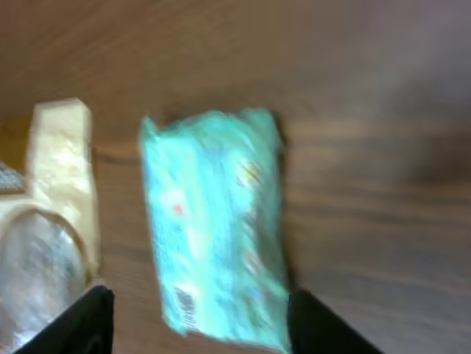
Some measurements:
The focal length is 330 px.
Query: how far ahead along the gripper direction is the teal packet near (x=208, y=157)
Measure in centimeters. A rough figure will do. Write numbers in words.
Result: seven centimetres
